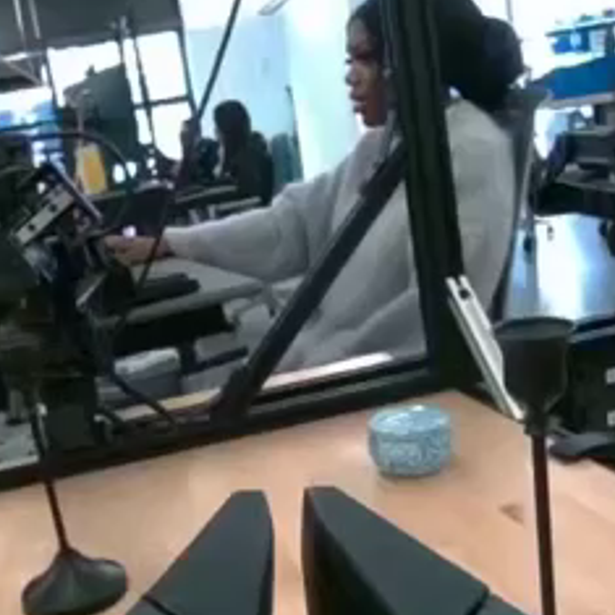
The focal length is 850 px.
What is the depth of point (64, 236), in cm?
59.4
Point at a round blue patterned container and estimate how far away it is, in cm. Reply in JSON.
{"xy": [406, 427], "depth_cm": 62.5}
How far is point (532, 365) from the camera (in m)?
0.332
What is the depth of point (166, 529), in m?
0.614
